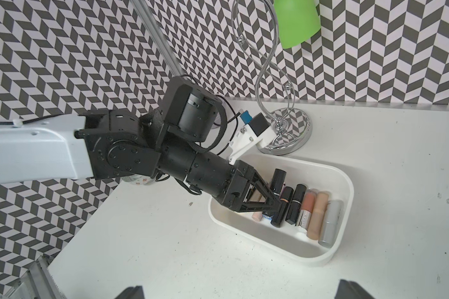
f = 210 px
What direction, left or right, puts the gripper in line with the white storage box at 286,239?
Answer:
right
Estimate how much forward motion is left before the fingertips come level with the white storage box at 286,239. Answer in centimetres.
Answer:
23.5cm
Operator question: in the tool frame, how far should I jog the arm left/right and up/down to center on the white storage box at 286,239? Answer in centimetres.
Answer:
right 10.4cm, down 19.1cm
